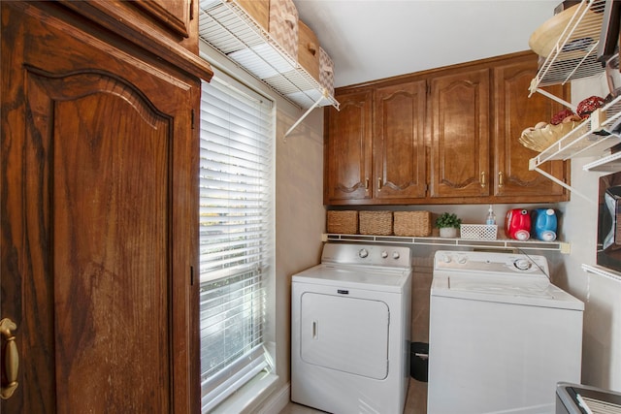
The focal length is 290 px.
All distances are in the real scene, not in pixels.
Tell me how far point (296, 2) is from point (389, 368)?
85.9 inches

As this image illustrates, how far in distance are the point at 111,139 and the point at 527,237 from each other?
8.06ft

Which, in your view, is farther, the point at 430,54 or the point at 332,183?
the point at 332,183

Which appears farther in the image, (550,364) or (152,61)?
(550,364)

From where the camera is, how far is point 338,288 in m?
1.92

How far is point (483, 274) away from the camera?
1.96m

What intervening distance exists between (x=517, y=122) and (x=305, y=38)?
156 cm

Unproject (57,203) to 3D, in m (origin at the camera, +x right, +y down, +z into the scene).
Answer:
(-0.47, -0.01, 0.54)

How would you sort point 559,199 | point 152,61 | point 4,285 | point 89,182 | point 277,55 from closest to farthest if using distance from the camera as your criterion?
1. point 4,285
2. point 89,182
3. point 152,61
4. point 277,55
5. point 559,199

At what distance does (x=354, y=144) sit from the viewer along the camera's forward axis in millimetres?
2508

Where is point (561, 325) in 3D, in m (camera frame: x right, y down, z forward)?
(1.28, 0.60, 1.47)

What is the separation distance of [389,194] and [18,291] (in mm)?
2238

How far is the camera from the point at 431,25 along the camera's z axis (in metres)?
1.72

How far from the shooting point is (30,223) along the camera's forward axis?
1.65 ft

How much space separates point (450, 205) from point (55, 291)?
2.53 m

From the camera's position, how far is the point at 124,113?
65 centimetres

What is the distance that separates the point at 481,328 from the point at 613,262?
0.74m

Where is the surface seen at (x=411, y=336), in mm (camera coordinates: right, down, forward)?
(898, 1151, 2562)

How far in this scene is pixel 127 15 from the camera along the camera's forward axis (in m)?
0.63

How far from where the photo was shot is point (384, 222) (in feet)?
7.99

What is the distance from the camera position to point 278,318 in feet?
6.48

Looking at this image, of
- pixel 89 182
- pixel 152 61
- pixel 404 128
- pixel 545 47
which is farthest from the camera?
pixel 404 128

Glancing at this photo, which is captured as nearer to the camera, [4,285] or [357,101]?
[4,285]
